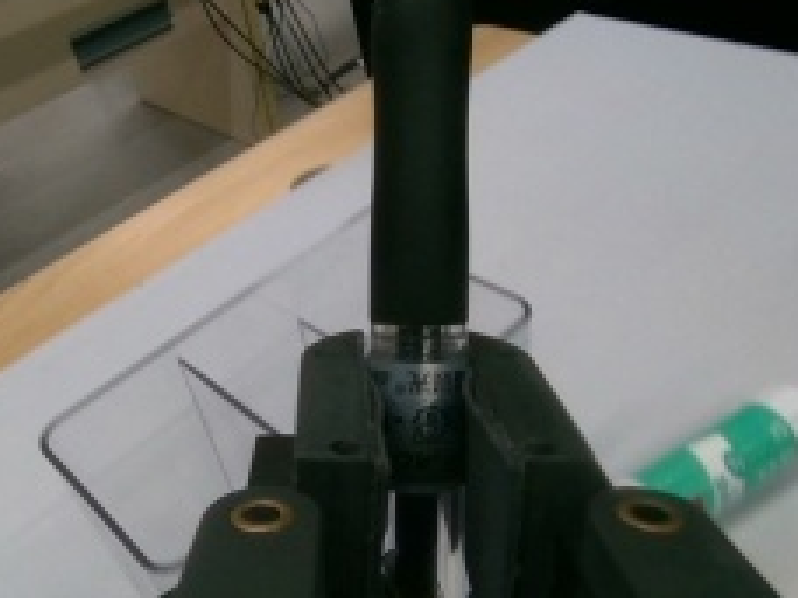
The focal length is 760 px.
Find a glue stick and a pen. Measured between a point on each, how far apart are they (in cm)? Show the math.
Glue stick: at (736, 445), depth ≈ 24.6 cm
Pen: at (421, 197), depth ≈ 8.7 cm
Difference in the image plane ≈ 13.1 cm
Depth difference = 24.6 − 8.7 = 15.9 cm
Straight-line distance = √(difference in the image plane² + depth difference²) = √(13.1² + 15.9²) = 20.6 cm
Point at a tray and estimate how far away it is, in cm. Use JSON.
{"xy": [166, 442], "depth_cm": 21.9}
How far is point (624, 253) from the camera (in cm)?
36.4
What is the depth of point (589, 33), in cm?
55.0
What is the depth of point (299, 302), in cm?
23.9
